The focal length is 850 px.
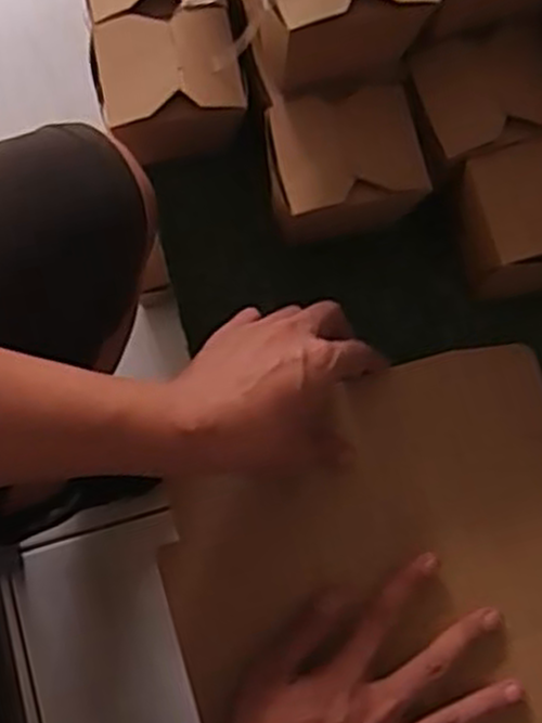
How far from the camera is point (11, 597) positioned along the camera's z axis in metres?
0.99

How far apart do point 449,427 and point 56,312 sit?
0.28 m

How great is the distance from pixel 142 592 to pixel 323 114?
2.057 feet

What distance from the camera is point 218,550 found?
0.58 meters

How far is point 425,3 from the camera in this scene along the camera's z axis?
1.697 ft

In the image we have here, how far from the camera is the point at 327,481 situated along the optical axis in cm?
60.5

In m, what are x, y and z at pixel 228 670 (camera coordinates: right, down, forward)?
(-0.029, 0.199, 0.559)

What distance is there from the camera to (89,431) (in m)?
0.43

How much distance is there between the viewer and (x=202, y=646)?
0.56 metres

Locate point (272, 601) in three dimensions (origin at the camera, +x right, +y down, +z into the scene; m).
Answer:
(0.000, 0.160, 0.578)

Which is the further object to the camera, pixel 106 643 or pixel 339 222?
pixel 106 643

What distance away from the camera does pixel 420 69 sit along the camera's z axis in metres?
0.58

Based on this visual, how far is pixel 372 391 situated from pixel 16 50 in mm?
917

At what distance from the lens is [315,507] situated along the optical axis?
60.0 centimetres

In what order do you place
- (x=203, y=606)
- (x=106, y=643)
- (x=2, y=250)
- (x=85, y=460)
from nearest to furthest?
(x=85, y=460) < (x=2, y=250) < (x=203, y=606) < (x=106, y=643)

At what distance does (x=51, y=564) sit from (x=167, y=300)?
34.4cm

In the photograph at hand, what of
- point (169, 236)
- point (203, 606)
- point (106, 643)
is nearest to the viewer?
point (203, 606)

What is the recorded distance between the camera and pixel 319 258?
643 millimetres

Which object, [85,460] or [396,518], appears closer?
[85,460]

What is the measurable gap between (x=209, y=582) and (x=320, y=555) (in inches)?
3.06

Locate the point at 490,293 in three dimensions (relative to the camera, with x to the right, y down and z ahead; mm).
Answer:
(156, -50, 627)

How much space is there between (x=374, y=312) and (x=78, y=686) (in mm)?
590
